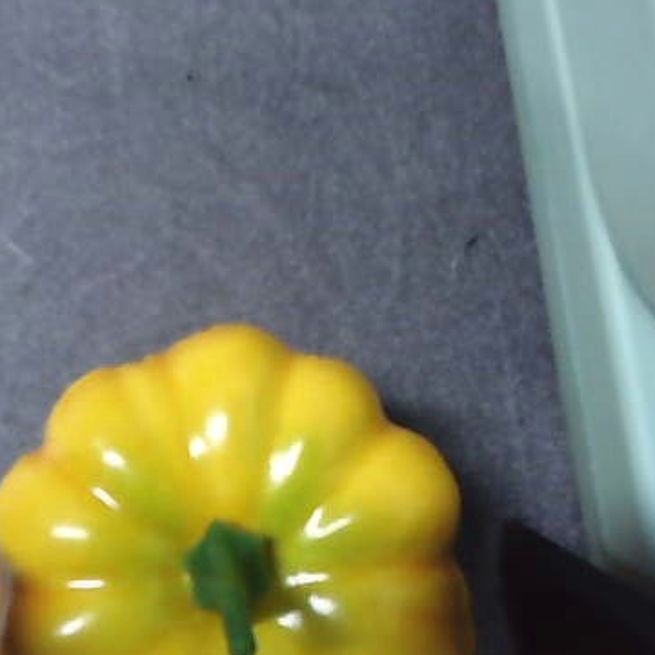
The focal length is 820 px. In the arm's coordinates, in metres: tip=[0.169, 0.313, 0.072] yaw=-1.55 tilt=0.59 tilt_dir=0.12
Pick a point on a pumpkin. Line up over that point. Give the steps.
Pumpkin: at (231, 570)
Spot straight below the gripper: (237, 552)
Offset right in the image ≈ 0.000 m
Offset up in the image ≈ -0.002 m
Image right, in the arm's axes = (cos(yaw), sin(yaw)) = (cos(-1.55), sin(-1.55)) = (0.021, -1.000)
Image up, in the arm's axes = (-sin(yaw), cos(yaw)) = (1.000, 0.021)
Move = offset right × image right + offset up × image up = 0.000 × (0.021, -1.000) + (-0.002) × (1.000, 0.021) = (-0.002, 0.000) m
New position = tip + move = (0.169, 0.313) + (-0.002, 0.000) = (0.167, 0.313) m
Distance to move = √((-0.002)² + 0.000²) = 0.002 m
Lined up to begin with (within 0.02 m)? 0.002 < 0.02, so yes
